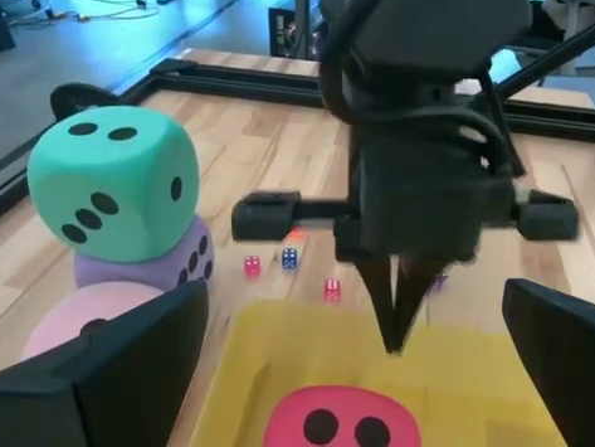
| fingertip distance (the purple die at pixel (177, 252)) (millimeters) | 220 |
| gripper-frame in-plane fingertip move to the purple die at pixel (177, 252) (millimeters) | 117 left, 65 down |
